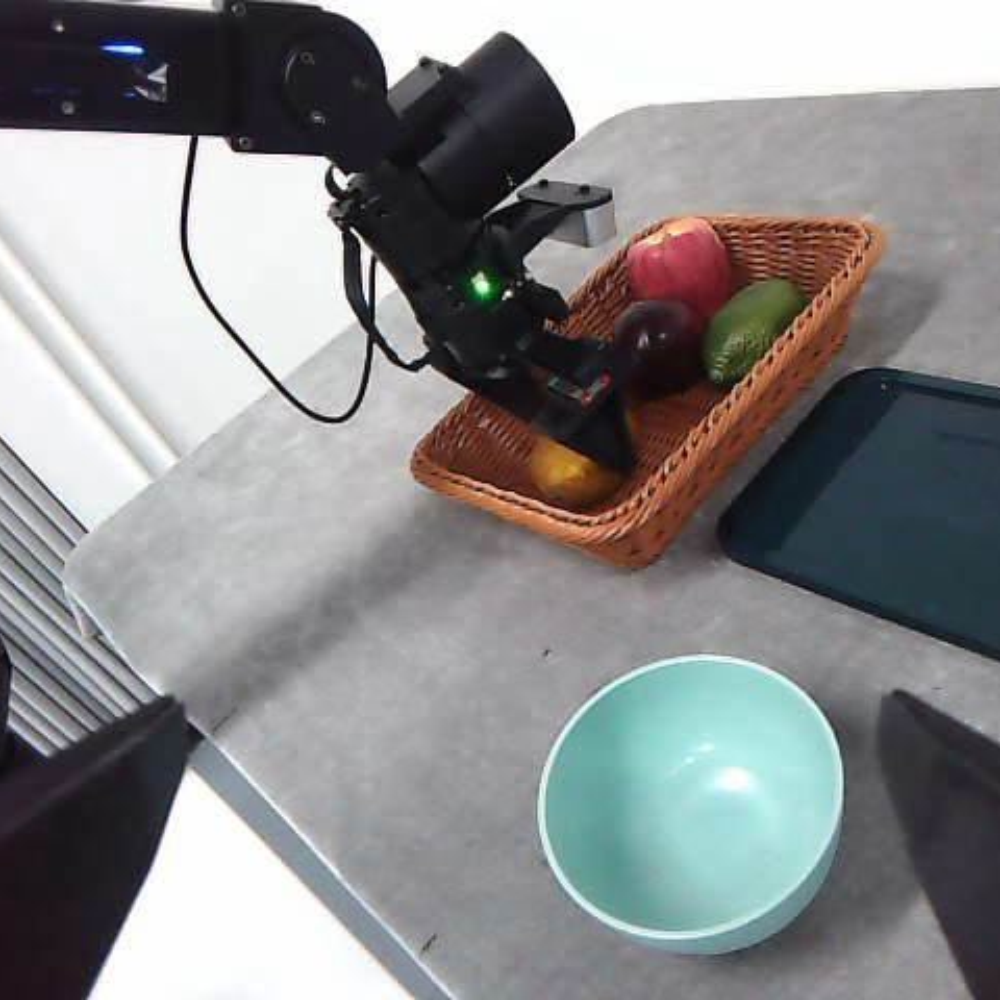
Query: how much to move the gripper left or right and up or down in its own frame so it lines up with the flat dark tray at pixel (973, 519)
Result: 219 mm right / 107 mm down
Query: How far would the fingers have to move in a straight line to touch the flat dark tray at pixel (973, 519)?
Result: about 408 mm
